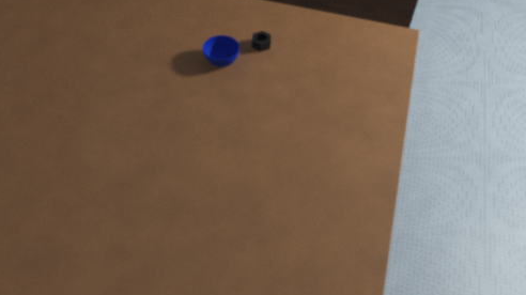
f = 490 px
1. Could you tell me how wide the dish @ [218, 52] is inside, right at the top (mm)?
72 mm
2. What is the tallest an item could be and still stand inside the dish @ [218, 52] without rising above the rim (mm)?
29 mm
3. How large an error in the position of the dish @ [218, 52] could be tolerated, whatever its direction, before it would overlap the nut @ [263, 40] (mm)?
35 mm
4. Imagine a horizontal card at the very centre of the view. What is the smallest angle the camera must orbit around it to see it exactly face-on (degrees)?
37 degrees
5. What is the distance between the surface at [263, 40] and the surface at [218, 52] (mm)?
102 mm
